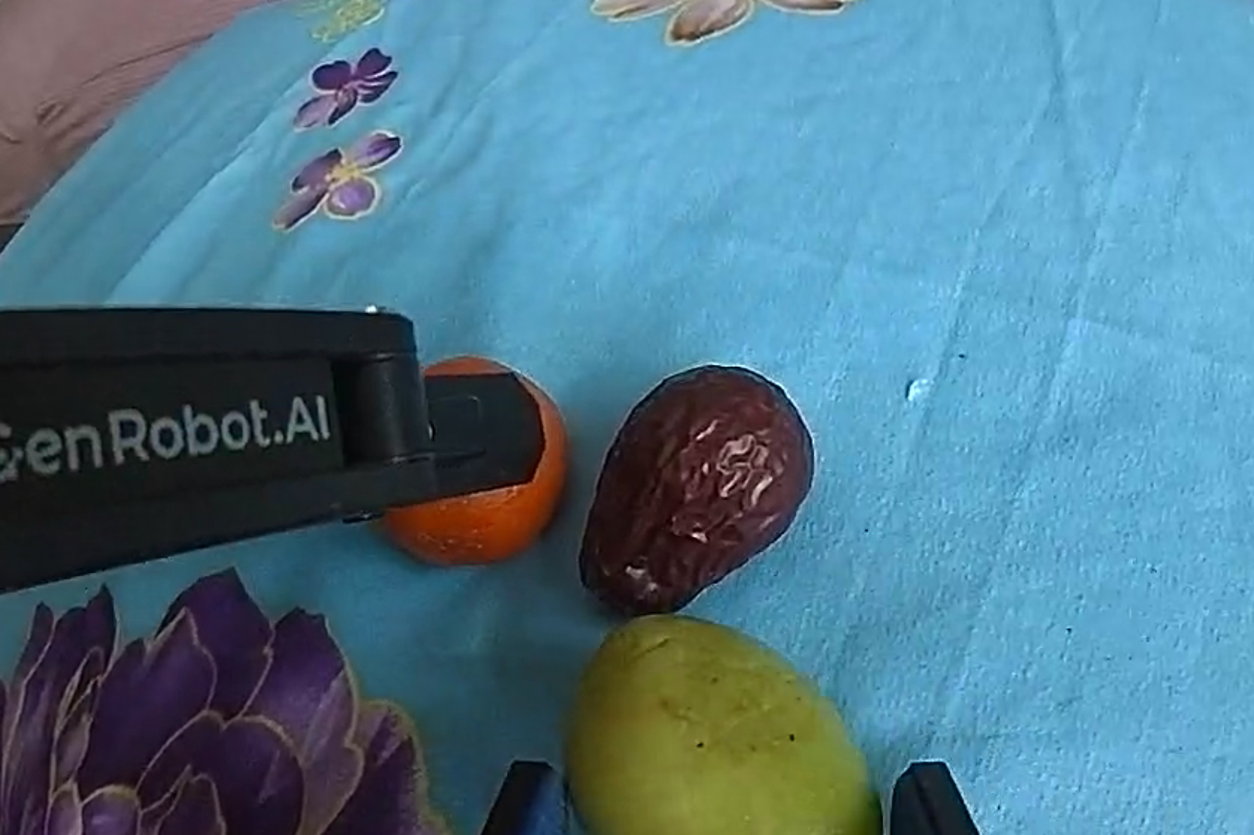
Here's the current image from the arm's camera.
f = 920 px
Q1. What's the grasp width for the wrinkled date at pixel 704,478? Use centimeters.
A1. Just about 3.0 centimeters.

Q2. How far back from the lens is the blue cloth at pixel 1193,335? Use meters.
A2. Depth: 0.161 meters.

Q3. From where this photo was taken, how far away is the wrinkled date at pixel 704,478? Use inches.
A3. I'd estimate 5.6 inches.

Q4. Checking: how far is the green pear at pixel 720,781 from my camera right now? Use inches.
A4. 4.3 inches.

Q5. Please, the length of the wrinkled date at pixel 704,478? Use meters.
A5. I'd say 0.043 meters.

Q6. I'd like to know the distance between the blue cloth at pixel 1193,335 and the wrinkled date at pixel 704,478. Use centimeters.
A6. Just about 10.3 centimeters.

